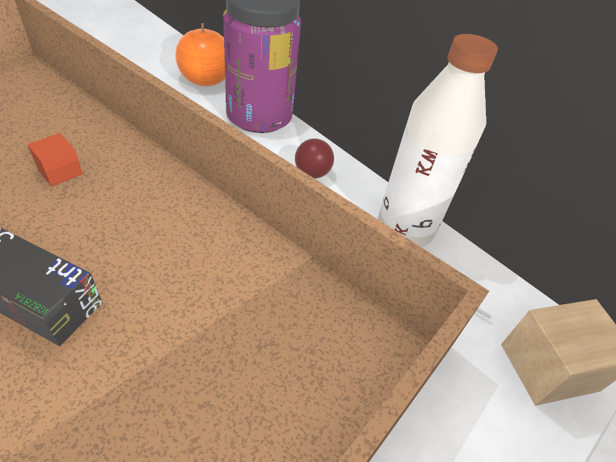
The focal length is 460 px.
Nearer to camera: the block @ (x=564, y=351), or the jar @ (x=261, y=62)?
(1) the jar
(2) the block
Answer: 2
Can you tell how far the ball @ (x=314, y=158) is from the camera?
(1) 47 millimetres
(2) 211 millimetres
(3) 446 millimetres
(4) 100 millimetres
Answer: 3
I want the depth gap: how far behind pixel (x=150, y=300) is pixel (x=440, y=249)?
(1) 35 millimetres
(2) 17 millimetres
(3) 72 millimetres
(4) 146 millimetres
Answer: 3
